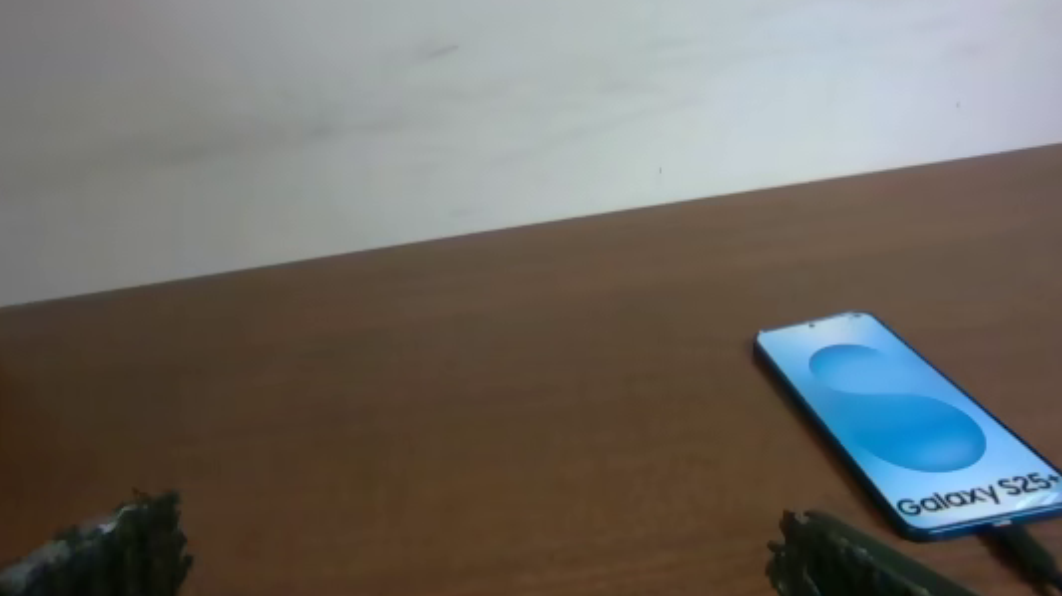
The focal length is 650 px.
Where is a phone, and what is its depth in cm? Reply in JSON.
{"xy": [957, 479], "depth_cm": 28.4}
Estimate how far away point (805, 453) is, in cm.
32.3
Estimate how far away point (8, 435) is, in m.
0.46
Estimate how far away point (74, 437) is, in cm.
44.3
